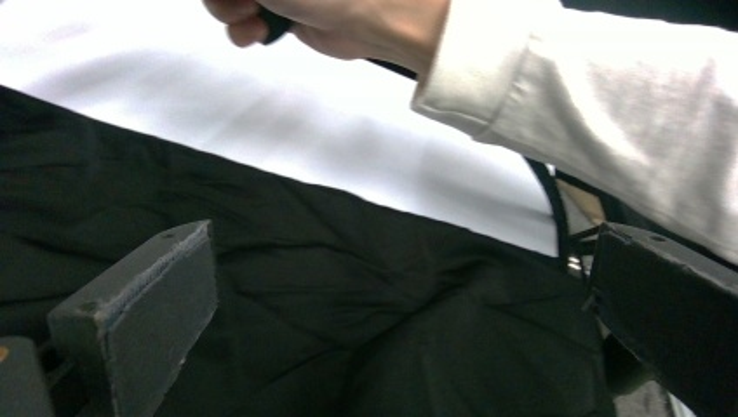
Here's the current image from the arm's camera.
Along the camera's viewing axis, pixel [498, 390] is 18.9 cm out.
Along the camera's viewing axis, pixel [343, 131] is 29.5 cm out.
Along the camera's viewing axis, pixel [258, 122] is 27.3 cm out.
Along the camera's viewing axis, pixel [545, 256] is 26.7 cm out.
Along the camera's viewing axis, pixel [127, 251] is 17.8 cm out.
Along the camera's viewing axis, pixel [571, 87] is 19.0 cm out.
